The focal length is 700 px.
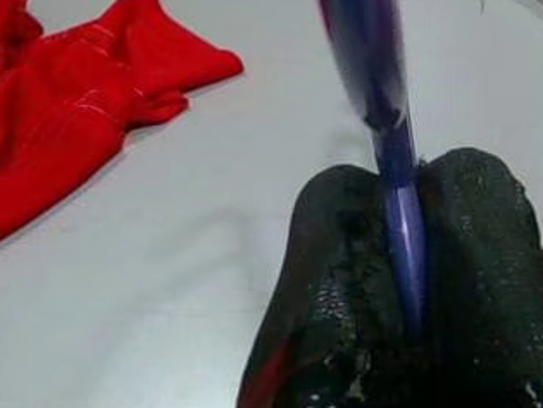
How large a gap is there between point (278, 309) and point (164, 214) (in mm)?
230

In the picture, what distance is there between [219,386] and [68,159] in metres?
0.153

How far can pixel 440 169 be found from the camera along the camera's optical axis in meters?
0.083

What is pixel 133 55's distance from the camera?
0.410m

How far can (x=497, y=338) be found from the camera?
0.059 m

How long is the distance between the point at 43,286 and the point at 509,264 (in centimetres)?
23.3

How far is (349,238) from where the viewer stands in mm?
75

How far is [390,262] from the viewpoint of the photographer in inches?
2.90

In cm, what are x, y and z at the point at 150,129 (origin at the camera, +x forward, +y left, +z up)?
(35.4, 5.9, 3.7)

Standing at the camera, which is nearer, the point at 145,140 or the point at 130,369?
the point at 130,369

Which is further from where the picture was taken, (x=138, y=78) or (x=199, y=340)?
(x=138, y=78)

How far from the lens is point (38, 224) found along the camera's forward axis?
304mm

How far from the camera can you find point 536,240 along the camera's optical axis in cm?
7.2

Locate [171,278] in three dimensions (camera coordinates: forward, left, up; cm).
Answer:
(26.3, 3.5, -2.6)

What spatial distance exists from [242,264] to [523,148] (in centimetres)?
12.8

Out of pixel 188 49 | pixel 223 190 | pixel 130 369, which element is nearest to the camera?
pixel 130 369

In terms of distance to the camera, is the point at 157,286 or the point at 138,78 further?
the point at 138,78

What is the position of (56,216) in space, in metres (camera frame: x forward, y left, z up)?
(0.308, 0.089, -0.004)

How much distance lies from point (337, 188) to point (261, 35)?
14.07 inches

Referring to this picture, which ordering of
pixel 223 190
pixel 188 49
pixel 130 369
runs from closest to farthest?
pixel 130 369 → pixel 223 190 → pixel 188 49

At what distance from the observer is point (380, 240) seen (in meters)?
0.076

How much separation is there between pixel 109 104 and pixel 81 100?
0.013 metres

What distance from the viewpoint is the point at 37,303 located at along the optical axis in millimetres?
265
